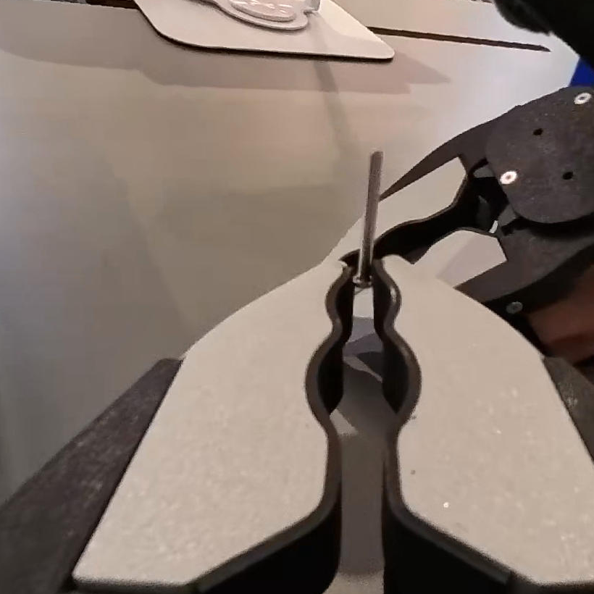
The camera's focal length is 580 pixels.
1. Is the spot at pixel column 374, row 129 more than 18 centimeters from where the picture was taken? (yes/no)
yes
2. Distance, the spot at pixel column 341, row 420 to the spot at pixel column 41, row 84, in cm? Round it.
29 centimeters
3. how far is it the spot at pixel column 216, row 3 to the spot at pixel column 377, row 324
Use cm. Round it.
50 centimeters
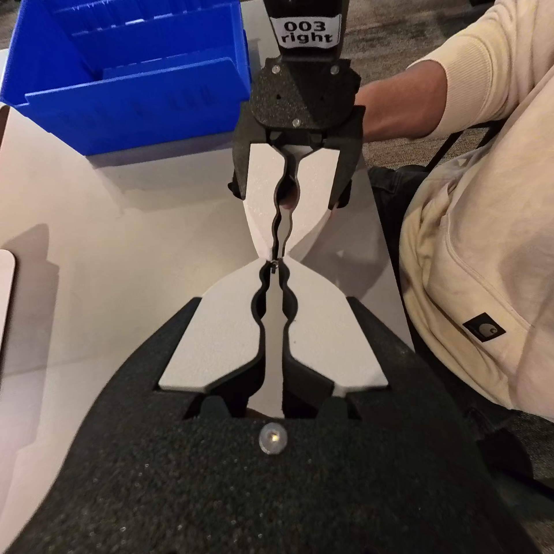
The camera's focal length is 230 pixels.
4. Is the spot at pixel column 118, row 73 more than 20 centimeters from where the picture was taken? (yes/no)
yes
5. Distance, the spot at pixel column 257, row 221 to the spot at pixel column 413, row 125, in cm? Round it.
26 centimeters
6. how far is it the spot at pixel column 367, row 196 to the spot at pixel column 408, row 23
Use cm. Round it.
188 centimeters
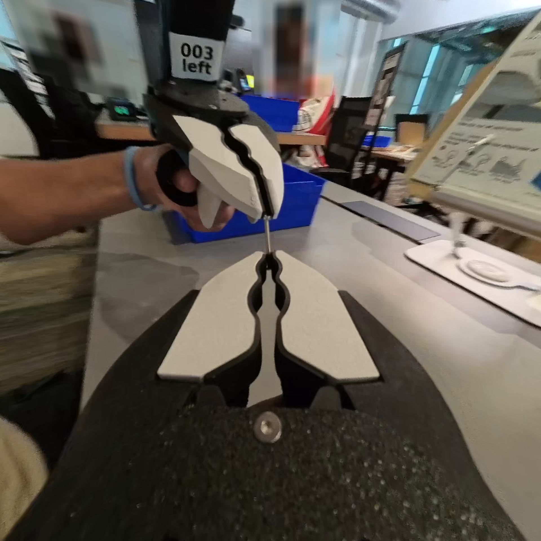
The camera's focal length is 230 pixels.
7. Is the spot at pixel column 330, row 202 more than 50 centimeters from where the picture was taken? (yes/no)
yes
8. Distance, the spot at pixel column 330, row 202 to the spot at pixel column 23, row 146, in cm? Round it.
519 centimeters
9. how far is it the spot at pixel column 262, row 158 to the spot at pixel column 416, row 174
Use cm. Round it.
37 centimeters
